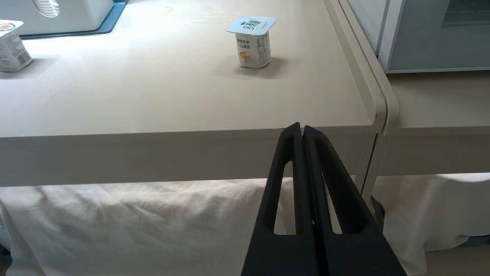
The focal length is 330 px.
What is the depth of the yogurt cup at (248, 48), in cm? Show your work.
True size ≈ 7.7 cm
Opposite edges: (247, 67), (252, 16)
Apparent size = √((252 - 247)² + (67 - 16)²) = 51 px
Depth = focal length × true size / apparent size = 330 × 7.7 / 51 = 49.8 cm
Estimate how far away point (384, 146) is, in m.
0.441
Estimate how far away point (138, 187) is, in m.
0.738
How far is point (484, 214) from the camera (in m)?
0.731
